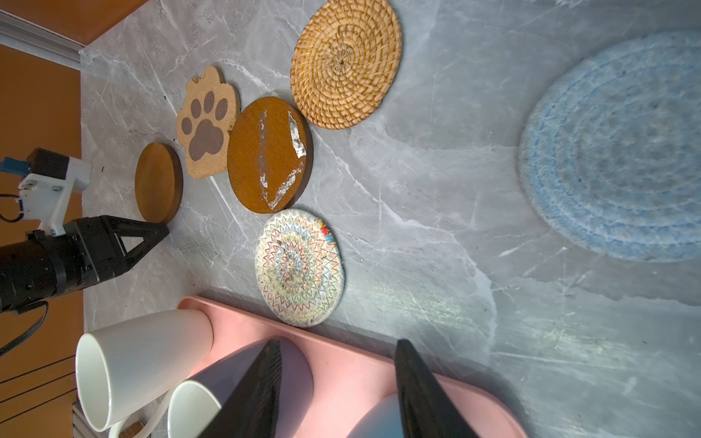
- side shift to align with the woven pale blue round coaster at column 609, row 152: Right 14.9 cm.
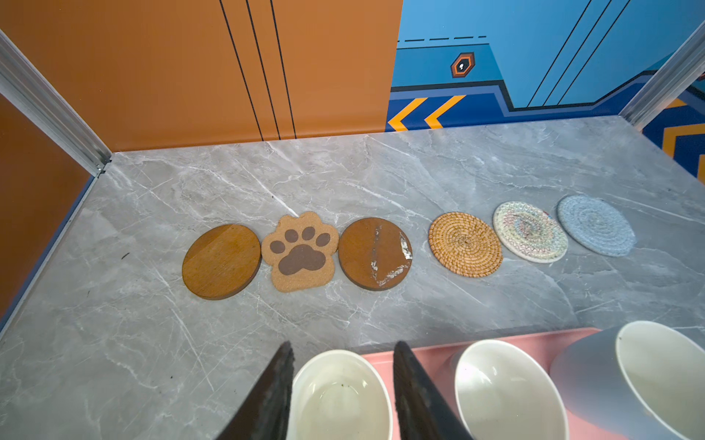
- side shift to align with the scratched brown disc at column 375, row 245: Right 5.2 cm.
